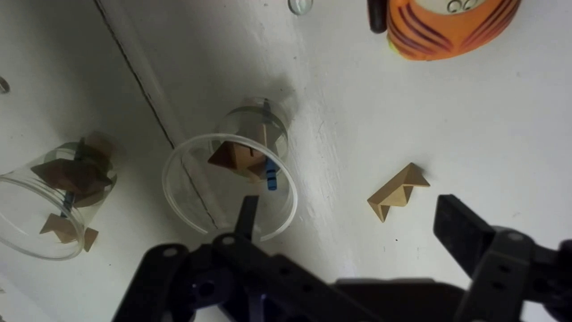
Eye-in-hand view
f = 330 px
### Let me know the depth of the point at <311, 42>. Measure in inches. Round it.
10 inches

### farther from camera: the point at <123, 224> or the point at <246, 94>?
The point at <123, 224>

### Does the point at <69, 289> appear closer to the camera than the point at <184, 19> in this picture? (Y/N)
N

### what is distance of the point at <242, 32> to the camera
Measure in inches. Round it.
10 inches

### How far back from the lens is the point at <7, 106> in inches? Round it.
13 inches

### How far from the point at <69, 289> is the point at <7, 106> in inches? Round it.
13 inches

